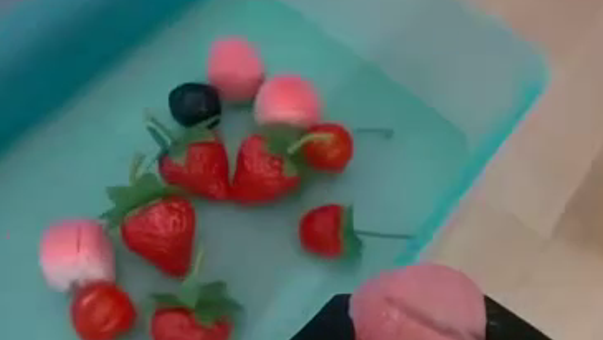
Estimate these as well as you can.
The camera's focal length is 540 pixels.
### So how far is the surface at (256,193) from the surface at (301,213)?
(A) 6 cm (B) 3 cm (C) 1 cm (D) 12 cm
(B) 3 cm

### What's the distance from my viewpoint to the surface at (212,4)?
(A) 3 cm (B) 7 cm (C) 33 cm (D) 15 cm
(C) 33 cm

### Find the depth of the surface at (248,230).
(A) 3 cm (B) 26 cm (C) 6 cm (D) 12 cm
(B) 26 cm

### What's the depth of the surface at (301,213) in this frame?
(A) 10 cm (B) 46 cm (C) 27 cm (D) 16 cm
(C) 27 cm

### Work out how far the surface at (256,193) is from the camera's viewpoint.
(A) 25 cm (B) 53 cm (C) 12 cm
(A) 25 cm

### How far from the camera would you say the surface at (136,122) is?
(A) 29 cm (B) 49 cm
(A) 29 cm

